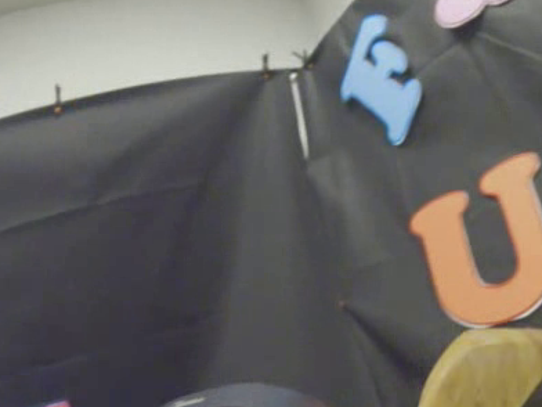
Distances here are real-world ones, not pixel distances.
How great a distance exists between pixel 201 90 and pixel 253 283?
2.505 feet

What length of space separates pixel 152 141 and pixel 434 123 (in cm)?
89.6

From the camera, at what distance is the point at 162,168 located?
1411 mm

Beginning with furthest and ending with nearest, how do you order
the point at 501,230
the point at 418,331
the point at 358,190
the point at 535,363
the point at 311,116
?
the point at 311,116 → the point at 358,190 → the point at 418,331 → the point at 501,230 → the point at 535,363

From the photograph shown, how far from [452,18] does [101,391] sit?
1383 millimetres

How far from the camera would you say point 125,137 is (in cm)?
143.5

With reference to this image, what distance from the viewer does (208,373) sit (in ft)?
3.853

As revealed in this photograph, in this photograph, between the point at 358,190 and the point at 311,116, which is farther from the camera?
the point at 311,116

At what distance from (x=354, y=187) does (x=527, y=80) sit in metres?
0.569

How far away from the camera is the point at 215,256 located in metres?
1.343

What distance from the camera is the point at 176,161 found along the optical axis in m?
1.430

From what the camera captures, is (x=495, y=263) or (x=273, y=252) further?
(x=273, y=252)

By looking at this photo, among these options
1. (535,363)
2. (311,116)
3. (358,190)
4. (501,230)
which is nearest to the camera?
(535,363)

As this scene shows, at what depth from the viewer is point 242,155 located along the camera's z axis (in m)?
1.468

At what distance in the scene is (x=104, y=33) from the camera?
6.766 feet

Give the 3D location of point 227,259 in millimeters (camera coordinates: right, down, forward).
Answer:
(-127, 174, 1320)

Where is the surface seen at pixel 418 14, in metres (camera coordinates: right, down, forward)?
(0.293, -0.523, 0.970)

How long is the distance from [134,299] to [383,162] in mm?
785

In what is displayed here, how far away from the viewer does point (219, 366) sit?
1.153 m

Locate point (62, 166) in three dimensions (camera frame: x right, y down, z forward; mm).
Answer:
(-724, -181, 1436)

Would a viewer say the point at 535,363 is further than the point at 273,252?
No

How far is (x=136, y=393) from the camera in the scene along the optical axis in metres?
1.163

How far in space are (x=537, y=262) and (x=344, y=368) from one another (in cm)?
68.1
